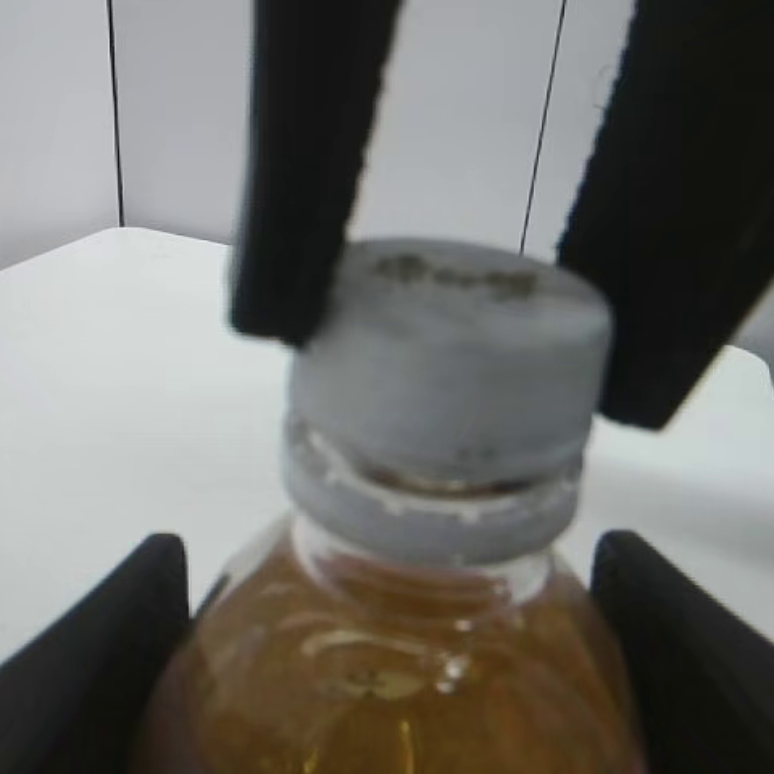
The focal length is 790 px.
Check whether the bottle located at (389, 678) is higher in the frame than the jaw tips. No.
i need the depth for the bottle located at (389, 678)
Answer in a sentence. The bottle located at (389, 678) lies at roughly 80 mm from the camera.
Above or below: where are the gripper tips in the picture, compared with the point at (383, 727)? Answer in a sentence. In the picture, the gripper tips are above the point at (383, 727).
